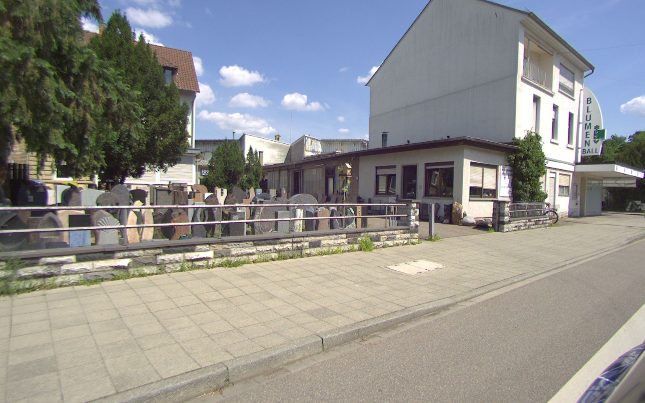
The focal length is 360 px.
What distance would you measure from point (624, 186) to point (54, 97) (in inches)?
1819

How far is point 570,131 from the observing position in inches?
916

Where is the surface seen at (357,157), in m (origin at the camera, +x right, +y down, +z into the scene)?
(2.07, -2.50, 21.14)

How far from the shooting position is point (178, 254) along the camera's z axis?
5664 millimetres

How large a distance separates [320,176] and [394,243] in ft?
55.5

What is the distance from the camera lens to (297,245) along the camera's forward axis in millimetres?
7101

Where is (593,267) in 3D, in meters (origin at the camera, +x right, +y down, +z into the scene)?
(5.81, 1.37, 7.77)

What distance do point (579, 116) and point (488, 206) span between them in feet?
45.2

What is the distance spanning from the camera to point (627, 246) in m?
11.4

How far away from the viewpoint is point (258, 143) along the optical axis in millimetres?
43174

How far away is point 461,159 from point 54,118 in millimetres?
13717

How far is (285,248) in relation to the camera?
698 cm

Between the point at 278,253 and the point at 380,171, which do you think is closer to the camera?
the point at 278,253

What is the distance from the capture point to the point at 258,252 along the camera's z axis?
6590mm

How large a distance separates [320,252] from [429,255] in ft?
8.32

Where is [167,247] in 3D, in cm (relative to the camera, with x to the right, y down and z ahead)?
(-239, 68, 553)

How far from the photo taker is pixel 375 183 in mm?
19843

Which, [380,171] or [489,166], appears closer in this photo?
[489,166]

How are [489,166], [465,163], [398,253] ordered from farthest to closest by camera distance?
[489,166]
[465,163]
[398,253]

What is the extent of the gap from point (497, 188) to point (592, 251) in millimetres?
7552

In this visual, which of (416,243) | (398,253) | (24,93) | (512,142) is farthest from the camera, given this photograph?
(512,142)

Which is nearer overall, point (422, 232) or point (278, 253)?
point (278, 253)

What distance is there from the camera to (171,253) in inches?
221
